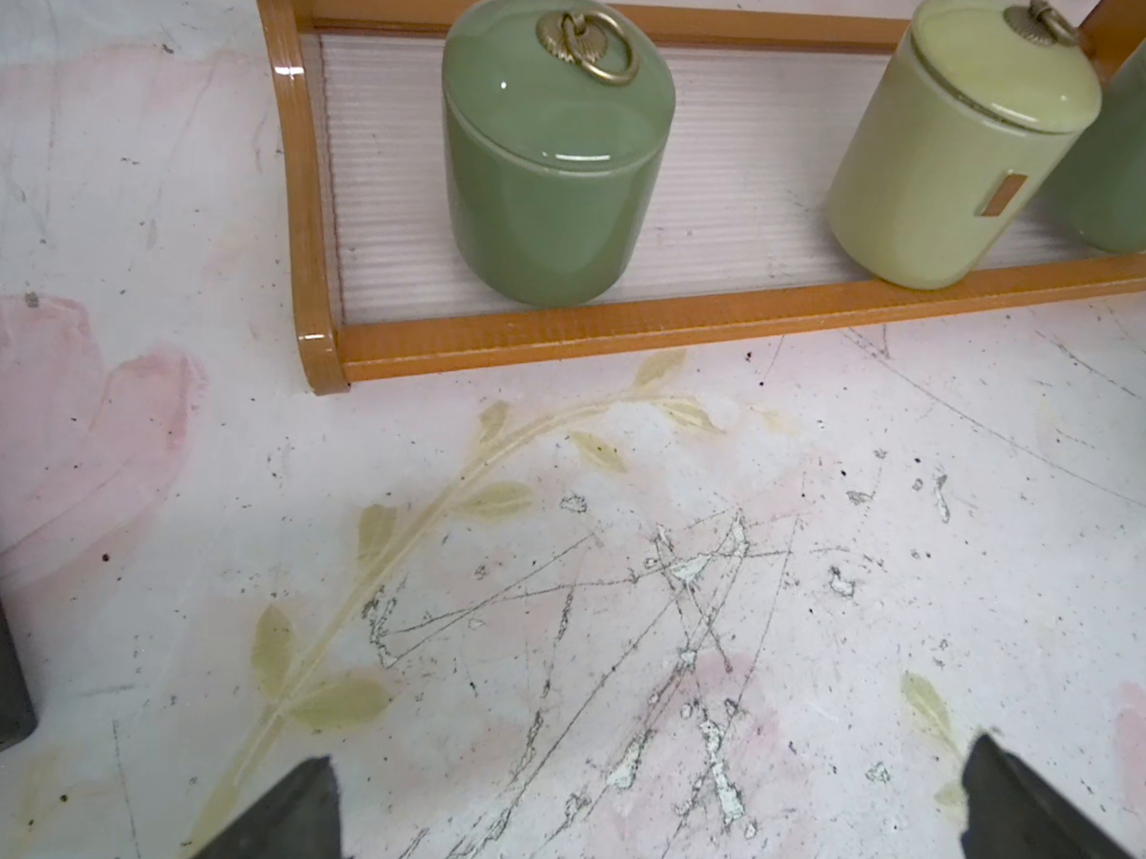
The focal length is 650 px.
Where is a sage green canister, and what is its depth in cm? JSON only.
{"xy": [551, 72], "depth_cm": 19.1}
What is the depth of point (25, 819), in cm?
17.8
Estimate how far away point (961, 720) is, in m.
0.251
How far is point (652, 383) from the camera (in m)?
0.279
